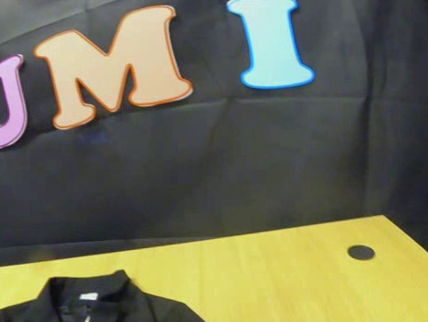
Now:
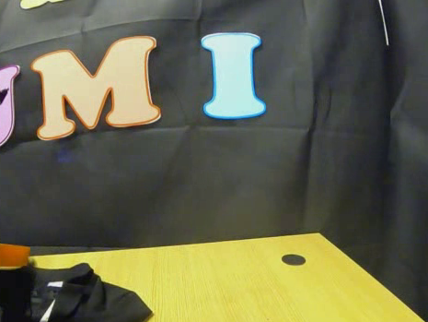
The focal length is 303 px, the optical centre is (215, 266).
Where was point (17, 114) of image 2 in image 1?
[29, 105]
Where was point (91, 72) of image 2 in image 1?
[104, 50]
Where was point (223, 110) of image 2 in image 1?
[264, 79]
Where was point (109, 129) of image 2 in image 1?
[135, 110]
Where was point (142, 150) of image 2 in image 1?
[175, 131]
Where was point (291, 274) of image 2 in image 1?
[358, 269]
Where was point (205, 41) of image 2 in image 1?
[232, 5]
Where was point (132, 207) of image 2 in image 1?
[170, 194]
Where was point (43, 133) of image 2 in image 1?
[60, 122]
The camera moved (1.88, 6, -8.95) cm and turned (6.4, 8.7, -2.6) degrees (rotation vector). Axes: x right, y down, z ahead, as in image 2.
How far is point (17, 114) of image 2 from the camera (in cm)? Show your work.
In image 1: (29, 105)
Lens distortion: too large to triangulate
Depth ~ 64.7 cm
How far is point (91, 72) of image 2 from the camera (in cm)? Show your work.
In image 1: (104, 50)
Lens distortion: too large to triangulate
Depth ~ 60.8 cm
